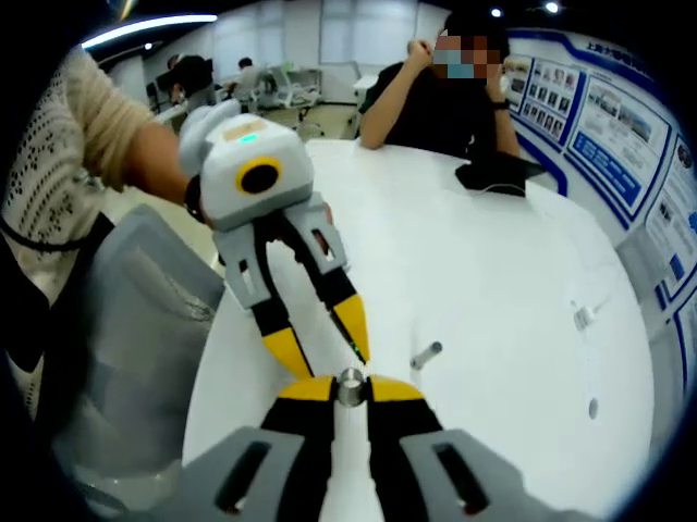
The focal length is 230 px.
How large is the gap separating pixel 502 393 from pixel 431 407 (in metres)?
0.10

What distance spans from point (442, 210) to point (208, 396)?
45.8cm

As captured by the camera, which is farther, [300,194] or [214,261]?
[214,261]

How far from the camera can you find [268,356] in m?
0.22

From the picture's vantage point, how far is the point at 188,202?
18.2 centimetres

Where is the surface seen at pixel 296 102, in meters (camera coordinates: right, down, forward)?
(-0.582, -1.744, 1.890)

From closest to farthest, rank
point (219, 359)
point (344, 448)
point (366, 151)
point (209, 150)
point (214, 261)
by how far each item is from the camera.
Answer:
point (209, 150), point (344, 448), point (219, 359), point (366, 151), point (214, 261)

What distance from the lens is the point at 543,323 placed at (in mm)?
256

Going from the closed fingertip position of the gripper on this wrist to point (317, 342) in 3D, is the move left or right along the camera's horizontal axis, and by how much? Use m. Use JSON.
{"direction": "left", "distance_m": 0.042}

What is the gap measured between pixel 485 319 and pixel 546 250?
0.28 m

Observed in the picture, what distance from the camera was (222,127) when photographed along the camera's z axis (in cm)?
9.9

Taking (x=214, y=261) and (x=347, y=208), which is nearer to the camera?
(x=347, y=208)

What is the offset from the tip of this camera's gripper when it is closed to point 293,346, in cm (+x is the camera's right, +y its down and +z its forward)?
(-4.1, -1.3, 0.9)

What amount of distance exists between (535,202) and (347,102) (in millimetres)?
3964

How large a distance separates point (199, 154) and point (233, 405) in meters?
0.23

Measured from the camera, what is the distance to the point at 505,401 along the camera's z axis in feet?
0.64

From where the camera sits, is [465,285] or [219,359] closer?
[219,359]

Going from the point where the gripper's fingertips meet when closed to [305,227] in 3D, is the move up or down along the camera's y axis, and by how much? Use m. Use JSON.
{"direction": "up", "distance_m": 0.091}

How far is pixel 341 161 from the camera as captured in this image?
1.584 feet

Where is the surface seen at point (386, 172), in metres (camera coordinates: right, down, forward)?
(0.073, -0.210, 0.463)

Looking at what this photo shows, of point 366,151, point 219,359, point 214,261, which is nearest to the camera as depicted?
point 219,359

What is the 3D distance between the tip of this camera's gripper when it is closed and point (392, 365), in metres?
0.12

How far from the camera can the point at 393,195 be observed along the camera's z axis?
410mm

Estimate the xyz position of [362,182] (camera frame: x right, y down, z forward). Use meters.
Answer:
(0.019, -0.171, 0.430)

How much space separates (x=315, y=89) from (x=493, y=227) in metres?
2.45

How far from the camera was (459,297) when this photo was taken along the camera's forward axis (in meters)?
0.28

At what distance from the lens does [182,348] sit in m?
0.25
